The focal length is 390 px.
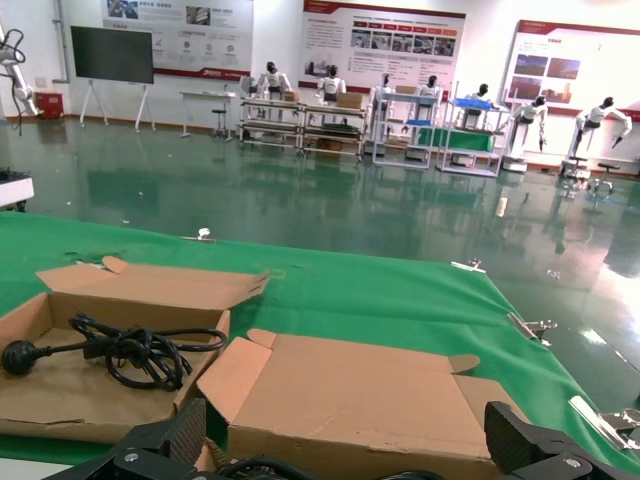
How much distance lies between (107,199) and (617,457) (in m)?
3.726

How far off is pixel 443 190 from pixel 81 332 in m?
4.629

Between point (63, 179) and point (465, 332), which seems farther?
point (63, 179)

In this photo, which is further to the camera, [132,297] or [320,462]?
[132,297]

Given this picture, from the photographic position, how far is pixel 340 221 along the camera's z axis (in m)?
3.453

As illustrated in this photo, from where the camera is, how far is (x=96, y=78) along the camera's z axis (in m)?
5.881

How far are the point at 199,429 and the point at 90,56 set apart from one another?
280.73 inches

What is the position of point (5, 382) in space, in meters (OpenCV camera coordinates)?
(-0.337, 0.149, 0.412)

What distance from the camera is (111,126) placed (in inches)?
240.13

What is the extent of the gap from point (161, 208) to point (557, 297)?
120.71 inches

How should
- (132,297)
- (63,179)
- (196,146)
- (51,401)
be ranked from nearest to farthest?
1. (51,401)
2. (132,297)
3. (63,179)
4. (196,146)

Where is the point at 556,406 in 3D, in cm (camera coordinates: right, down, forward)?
(27.7, 19.3, 45.7)

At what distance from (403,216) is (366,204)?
417 millimetres

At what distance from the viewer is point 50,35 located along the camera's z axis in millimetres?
5645

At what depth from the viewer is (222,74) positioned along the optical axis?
586.7 cm

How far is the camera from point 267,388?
39.7 centimetres

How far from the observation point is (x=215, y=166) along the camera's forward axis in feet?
15.348

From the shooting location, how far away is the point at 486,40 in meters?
5.610

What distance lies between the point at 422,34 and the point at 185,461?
651.7 cm

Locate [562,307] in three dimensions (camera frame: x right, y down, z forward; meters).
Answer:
(1.474, 0.398, 2.381)

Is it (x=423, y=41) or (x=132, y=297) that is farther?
(x=423, y=41)

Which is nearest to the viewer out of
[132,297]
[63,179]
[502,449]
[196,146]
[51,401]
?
[502,449]

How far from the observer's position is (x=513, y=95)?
5.780 metres
